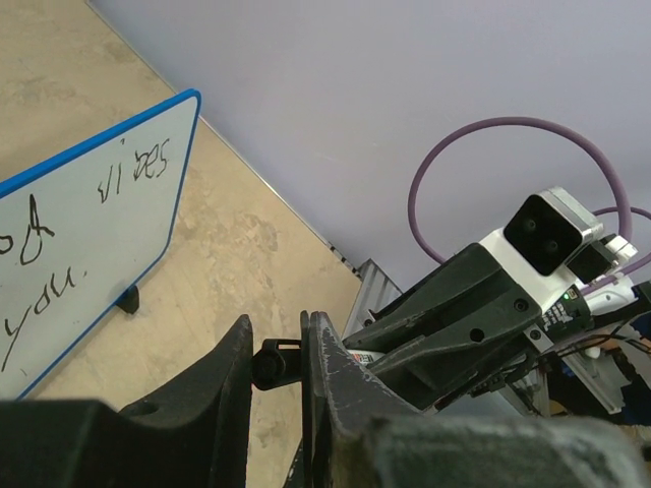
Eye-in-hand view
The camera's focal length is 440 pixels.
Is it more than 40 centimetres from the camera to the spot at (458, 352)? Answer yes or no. No.
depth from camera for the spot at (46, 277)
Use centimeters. 29.0 centimetres from the camera.
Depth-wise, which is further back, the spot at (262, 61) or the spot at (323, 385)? The spot at (262, 61), I'd say.
